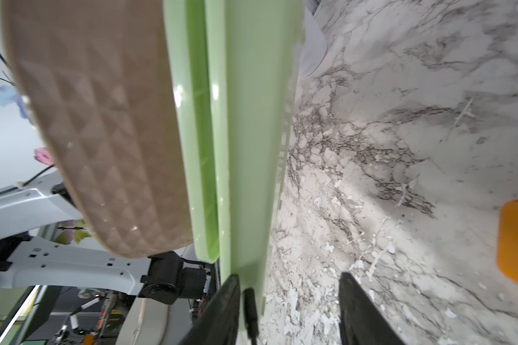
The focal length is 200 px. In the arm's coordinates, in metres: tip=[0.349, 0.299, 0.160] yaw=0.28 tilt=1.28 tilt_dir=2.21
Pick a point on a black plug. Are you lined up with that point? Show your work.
Black plug: at (250, 308)
Spot straight below the gripper: (420, 309)
Gap right in the picture ≈ -0.012 m
Gap up in the picture ≈ -0.008 m
Picture right, in the arm's axes = (cos(yaw), sin(yaw)) = (cos(0.28), sin(0.28)) = (0.961, 0.276)
Picture up, in the arm's axes = (-sin(yaw), cos(yaw)) = (-0.276, 0.961)
Move = gap right · picture right + gap up · picture up = -0.012 · (0.961, 0.276) + (-0.008) · (-0.276, 0.961) = (-0.009, -0.011) m
New position = tip + move = (0.349, 0.299) + (-0.009, -0.011) = (0.340, 0.288) m
Distance to move = √((-0.009)² + (-0.011)²) = 0.014 m
Lined up (within 0.02 m)? 0.014 < 0.02, so yes
